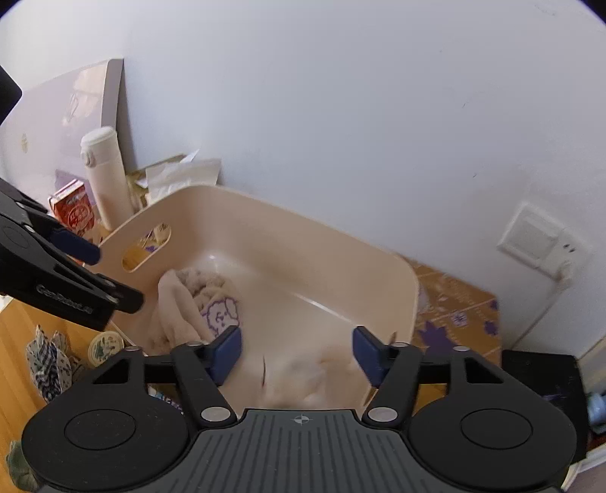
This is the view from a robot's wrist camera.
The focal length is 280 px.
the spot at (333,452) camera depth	0.045 m
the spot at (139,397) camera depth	0.055 m
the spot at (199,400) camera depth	0.060 m
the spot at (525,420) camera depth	0.043 m
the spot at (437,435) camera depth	0.046 m
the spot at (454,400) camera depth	0.057 m
